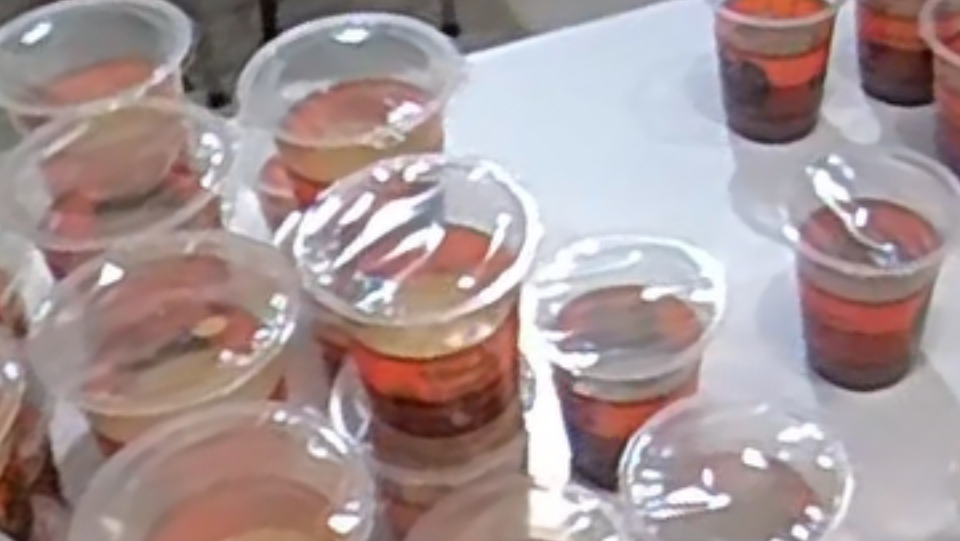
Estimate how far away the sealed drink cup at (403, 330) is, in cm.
62.0
